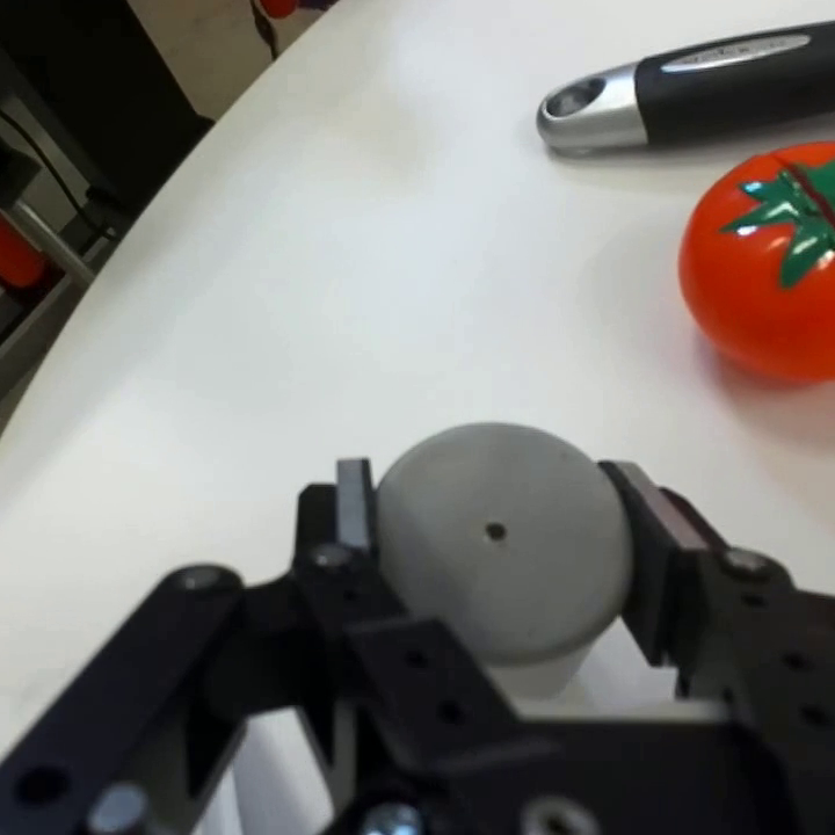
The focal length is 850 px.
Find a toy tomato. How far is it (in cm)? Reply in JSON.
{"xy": [825, 262], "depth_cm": 18.0}
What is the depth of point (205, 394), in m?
0.285
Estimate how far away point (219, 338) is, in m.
0.295
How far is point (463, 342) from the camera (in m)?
0.257
